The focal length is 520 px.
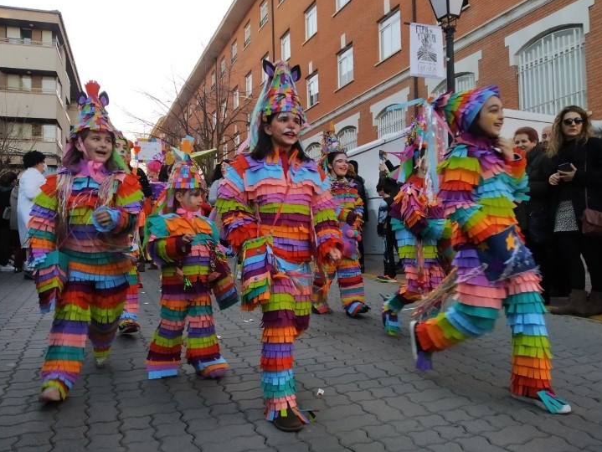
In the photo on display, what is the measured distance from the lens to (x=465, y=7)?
44.2ft

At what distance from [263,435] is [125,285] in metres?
1.61

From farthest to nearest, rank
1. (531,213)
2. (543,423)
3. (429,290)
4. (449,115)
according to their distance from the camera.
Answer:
(531,213) → (429,290) → (449,115) → (543,423)

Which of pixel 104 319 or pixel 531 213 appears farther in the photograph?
pixel 531 213

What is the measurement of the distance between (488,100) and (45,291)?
123 inches

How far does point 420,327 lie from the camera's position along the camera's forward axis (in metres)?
3.43

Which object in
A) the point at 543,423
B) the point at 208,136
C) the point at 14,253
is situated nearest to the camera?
the point at 543,423

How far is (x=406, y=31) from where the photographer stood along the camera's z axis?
51.0 ft

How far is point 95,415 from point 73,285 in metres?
0.91

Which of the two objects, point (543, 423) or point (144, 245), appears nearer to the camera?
point (543, 423)

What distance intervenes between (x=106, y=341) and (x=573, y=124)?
4.84m

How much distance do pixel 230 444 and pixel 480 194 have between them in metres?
2.10

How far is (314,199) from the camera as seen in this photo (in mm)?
3312

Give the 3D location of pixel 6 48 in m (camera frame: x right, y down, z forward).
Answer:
(-20.93, -12.57, 36.61)

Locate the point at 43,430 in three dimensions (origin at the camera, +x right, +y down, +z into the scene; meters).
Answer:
(-1.47, 1.16, 2.93)

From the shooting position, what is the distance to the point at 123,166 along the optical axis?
153 inches

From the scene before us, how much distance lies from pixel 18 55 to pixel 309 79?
25.7 metres

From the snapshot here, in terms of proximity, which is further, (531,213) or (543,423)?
(531,213)

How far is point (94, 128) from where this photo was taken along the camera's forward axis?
12.2 feet

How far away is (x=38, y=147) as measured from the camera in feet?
121

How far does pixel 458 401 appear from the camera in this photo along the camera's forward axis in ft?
10.8

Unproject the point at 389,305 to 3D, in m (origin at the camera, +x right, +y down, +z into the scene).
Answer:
(0.87, 0.78, 5.09)

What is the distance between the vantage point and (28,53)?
37.0 meters
